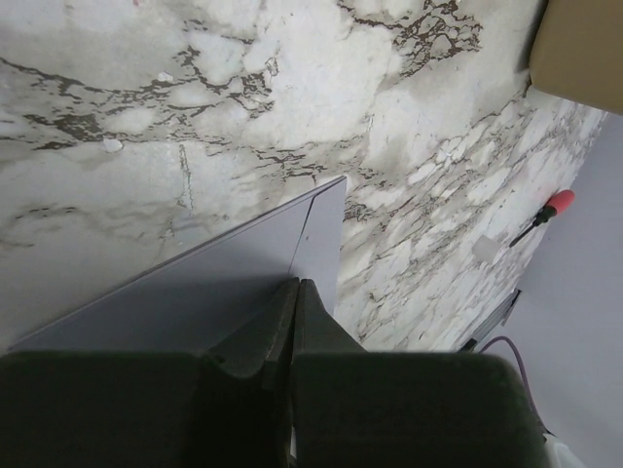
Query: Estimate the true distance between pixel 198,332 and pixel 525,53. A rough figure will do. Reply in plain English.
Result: Somewhere around 9 inches.
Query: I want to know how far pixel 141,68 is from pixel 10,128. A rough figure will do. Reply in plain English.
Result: It's about 1 inch.
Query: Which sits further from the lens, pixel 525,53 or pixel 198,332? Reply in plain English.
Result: Pixel 525,53 is the more distant one.
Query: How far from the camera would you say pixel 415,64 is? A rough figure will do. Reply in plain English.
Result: 6 inches from the camera.
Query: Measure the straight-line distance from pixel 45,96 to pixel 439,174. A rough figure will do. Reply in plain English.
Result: Roughly 7 inches.
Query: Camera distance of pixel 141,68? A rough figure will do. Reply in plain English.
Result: That's 3 inches.
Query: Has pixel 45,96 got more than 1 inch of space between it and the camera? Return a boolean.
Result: true
